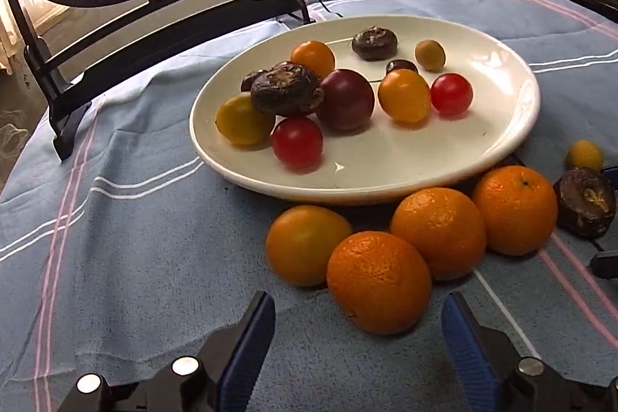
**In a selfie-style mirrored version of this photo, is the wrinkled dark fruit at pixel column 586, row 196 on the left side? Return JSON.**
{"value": "yes"}

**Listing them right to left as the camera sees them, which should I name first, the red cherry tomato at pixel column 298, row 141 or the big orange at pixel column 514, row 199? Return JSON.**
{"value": "the big orange"}

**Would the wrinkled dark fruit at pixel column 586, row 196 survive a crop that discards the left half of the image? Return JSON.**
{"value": "yes"}

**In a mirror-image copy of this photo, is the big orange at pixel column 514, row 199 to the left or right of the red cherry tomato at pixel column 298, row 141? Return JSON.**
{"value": "left"}

